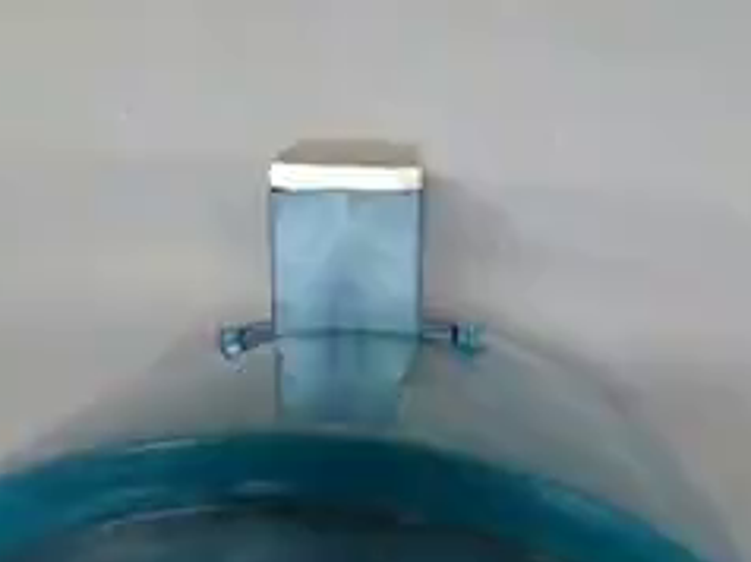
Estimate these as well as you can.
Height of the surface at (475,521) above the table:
26.3 centimeters
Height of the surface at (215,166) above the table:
0.0 centimeters
